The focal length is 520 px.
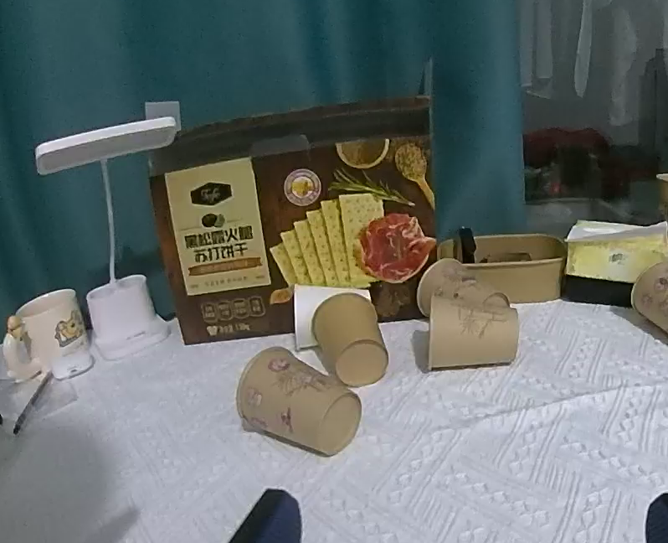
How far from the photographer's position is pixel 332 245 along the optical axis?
1.916ft

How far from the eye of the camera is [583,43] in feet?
3.418

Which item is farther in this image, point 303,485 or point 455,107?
point 455,107

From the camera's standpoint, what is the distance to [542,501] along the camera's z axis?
0.294 meters

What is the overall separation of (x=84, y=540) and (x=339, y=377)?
0.274 m

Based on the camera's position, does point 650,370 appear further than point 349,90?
No

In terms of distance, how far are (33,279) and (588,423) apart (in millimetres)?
814

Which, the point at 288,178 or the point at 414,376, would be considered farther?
the point at 288,178

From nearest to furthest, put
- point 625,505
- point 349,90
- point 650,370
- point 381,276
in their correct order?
point 625,505
point 650,370
point 381,276
point 349,90

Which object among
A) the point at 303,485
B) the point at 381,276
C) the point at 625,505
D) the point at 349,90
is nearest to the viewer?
the point at 625,505

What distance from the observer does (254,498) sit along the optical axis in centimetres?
35.3

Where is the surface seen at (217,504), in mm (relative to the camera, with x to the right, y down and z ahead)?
(-95, 167, 351)

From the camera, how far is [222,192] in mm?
574

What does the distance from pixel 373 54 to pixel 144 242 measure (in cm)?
40.9

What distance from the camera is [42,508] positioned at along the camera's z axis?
0.366m

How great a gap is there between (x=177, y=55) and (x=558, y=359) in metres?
0.600

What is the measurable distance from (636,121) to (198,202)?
1.115 metres

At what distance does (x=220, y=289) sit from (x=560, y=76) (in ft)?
2.947

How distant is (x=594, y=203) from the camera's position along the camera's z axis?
1.057 metres

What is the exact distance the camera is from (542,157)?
1.030 m

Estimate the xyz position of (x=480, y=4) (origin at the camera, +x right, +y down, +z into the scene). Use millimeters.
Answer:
(152, -326, 541)

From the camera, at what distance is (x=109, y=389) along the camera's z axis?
55.4cm

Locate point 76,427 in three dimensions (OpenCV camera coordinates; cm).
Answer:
(-28.4, 14.8, 48.3)
